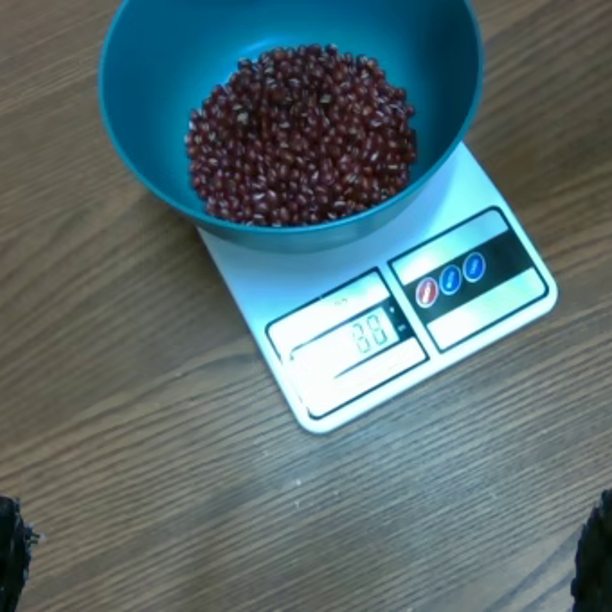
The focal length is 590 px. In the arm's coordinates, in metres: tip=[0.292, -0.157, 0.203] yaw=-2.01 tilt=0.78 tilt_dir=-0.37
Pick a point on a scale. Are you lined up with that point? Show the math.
Scale: pixel (456, 315)
Spot straight below the gripper: (335, 523)
Gap right in the picture ≈ 0.063 m
Gap up in the picture ≈ 0.104 m
Picture right, in the arm's axes = (cos(yaw), sin(yaw)) = (cos(-2.01), sin(-2.01)) = (-0.425, -0.905)
Picture up, in the arm's axes = (-sin(yaw), cos(yaw)) = (0.905, -0.425)
Move = gap right * picture right + gap up * picture up = 0.063 * (-0.425, -0.905) + 0.104 * (0.905, -0.425) = (0.067, -0.101) m
Target = tip + move = (0.292, -0.157) + (0.067, -0.101) = (0.359, -0.258) m
Distance to move = sqrt(0.067^2 + (-0.101)^2) = 0.121 m
Lined up (within 0.02 m)? 0.121 >= 0.02, so no
